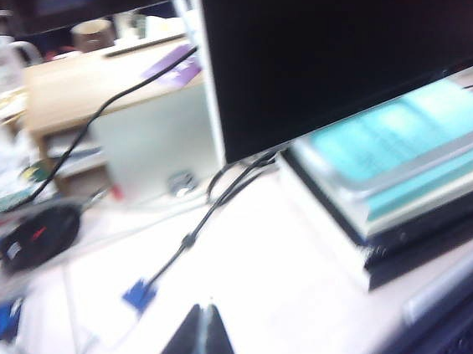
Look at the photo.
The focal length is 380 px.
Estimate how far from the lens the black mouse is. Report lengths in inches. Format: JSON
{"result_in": 20.0}
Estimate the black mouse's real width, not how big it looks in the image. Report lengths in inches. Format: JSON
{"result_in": 2.6}
